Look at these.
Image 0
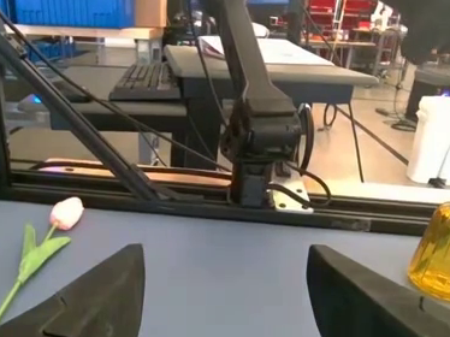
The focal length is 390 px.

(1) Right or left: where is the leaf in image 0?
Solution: left
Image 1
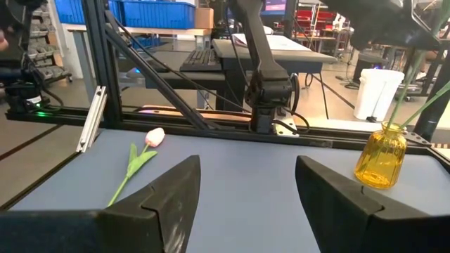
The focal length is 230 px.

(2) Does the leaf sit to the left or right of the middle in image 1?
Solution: left
